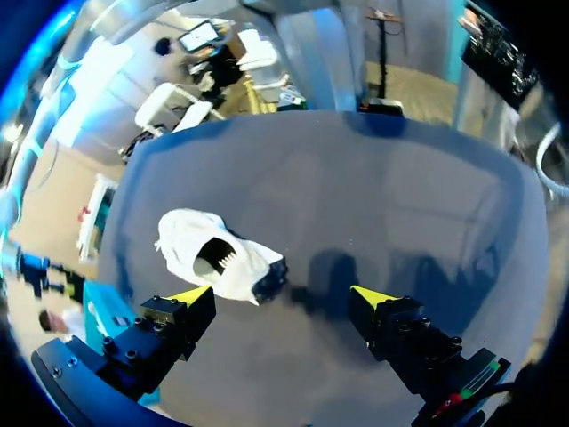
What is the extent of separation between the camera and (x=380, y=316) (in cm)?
6.8

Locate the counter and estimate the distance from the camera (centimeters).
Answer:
[427, 205], 24.7 centimeters

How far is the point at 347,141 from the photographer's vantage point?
32.8cm

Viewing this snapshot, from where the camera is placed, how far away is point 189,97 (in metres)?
1.25

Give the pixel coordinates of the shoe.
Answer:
[218,258]

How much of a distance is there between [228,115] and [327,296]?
1.97m

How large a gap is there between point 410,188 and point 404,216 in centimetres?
5.4

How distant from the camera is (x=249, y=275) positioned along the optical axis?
0.716 feet

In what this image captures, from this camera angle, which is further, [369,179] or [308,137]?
[308,137]

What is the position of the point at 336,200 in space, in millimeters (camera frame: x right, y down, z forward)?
(89, -29, 303)

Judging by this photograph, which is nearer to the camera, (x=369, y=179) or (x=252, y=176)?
(x=369, y=179)

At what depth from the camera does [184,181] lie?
44.9cm

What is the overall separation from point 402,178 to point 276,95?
5.175 ft

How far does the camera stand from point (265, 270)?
243mm

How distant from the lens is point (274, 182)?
352 mm

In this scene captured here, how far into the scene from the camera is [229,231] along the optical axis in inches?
13.88

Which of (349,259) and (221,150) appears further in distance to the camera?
(221,150)

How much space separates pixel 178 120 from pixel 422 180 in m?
2.18

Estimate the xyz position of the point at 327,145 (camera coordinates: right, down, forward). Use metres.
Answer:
(0.087, -0.140, 0.339)
